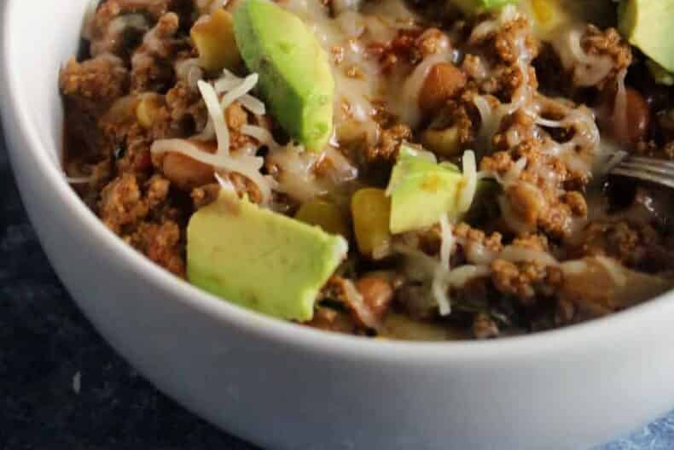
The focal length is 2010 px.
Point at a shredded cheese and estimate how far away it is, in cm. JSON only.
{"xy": [223, 135], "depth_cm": 30.7}
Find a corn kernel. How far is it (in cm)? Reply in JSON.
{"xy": [371, 222], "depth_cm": 30.3}
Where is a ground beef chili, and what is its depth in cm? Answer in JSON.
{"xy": [422, 96], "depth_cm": 32.3}
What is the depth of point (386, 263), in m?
0.303
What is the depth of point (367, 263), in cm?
30.4
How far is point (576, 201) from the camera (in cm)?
31.3
